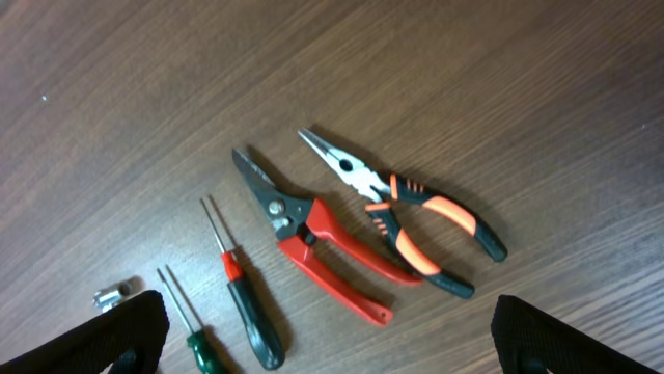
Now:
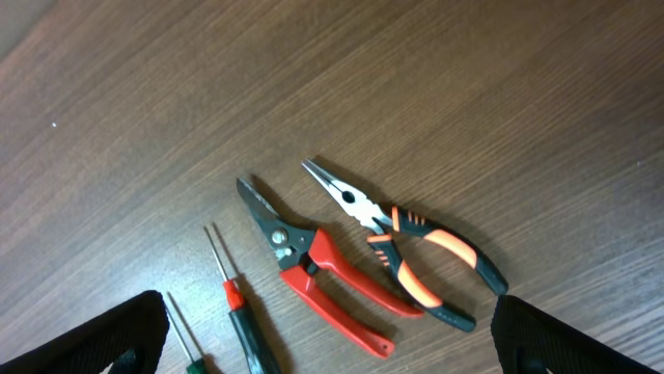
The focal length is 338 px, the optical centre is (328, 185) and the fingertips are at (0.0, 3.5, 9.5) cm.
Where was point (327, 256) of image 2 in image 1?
[325, 225]
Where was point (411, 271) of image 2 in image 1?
[410, 240]
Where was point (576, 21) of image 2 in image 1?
out of view
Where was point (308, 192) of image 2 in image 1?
[305, 162]
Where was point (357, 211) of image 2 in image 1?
[355, 180]
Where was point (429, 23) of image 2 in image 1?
out of view
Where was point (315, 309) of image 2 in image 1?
[314, 279]
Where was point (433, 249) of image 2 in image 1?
[432, 216]
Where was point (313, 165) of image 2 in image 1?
[310, 134]
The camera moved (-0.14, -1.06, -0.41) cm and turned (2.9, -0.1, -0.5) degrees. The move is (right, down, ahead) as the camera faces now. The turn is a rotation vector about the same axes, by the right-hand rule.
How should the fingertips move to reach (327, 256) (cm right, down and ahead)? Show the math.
In image 1: (325, 225)
Lens distortion: small
Corrected for the turn = (325, 225) rotated by (-2.9, 0.1, 0.5) degrees = (325, 242)
Shift in y = 242 - 256 = -14 px
Pixels from centre = 242 - 185 = 57 px
Depth = (focal length * move down - pixels from centre * move ahead) / shift = (338 * (-1.06) - 57 * (-0.41)) / (-14) = (-358.28 - (-23.37)) / (-14) = -334.91 / (-14) = 23.9 cm
Right of the camera = (x - centre x) * depth / focal length = (327 - 328) * 23.9 / 338 = -0.1 cm
Down from the camera = (y - centre y) * depth / focal length = (256 - 185) * 23.9 / 338 = 5.0 cm
From the fingertips = (right, down, depth) - fingertips = (-0.1, 5.0, 23.9) - (0.0, 3.5, 9.5) = (-0.1, 1.5, 14.4) cm
Between the fingers? no
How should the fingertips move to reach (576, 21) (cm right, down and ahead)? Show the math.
In image 1: out of view, so can't triangulate
Estimated depth ≈ 22.5 cm
Right of the camera ≈ 16.7 cm
Down from the camera ≈ -11.1 cm
From the fingertips = (right, down, depth) - fingertips = (16.7, -11.1, 22.5) - (0.0, 3.5, 9.5) = (16.7, -14.6, 13.0) cm
Between the fingers? no
